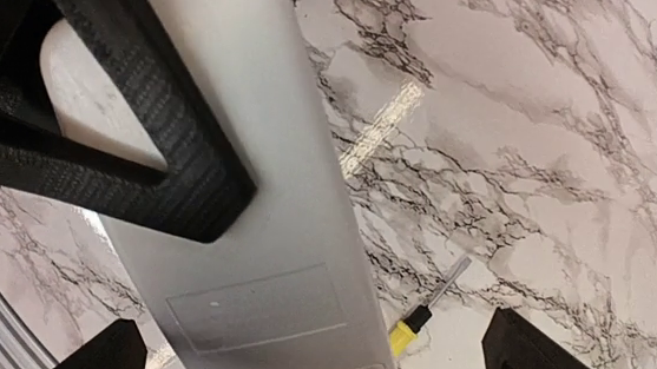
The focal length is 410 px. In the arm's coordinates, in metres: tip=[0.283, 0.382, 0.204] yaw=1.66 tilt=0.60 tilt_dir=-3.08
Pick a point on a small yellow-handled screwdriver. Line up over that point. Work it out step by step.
Small yellow-handled screwdriver: at (406, 330)
Going straight down, the gripper lands at: (316, 341)
Gap right in the image ≈ 0.072 m
Gap up in the image ≈ -0.062 m (measured in the arm's xy plane; from this camera angle, the point appears above the landing spot)
Image right, in the arm's axes = (cos(yaw), sin(yaw)) = (cos(1.66), sin(1.66)) = (-0.089, 0.996)
Image up, in the arm's axes = (-sin(yaw), cos(yaw)) = (-0.996, -0.089)
Move = gap right * image right + gap up * image up = 0.072 * (-0.089, 0.996) + (-0.062) * (-0.996, -0.089) = (0.055, 0.077) m
Goal = tip + move = (0.283, 0.382) + (0.055, 0.077) = (0.338, 0.459) m
Distance to move = sqrt(0.055^2 + 0.077^2) = 0.095 m
Lined up before the move (within 0.02 m)? 0.095 >= 0.02, so no
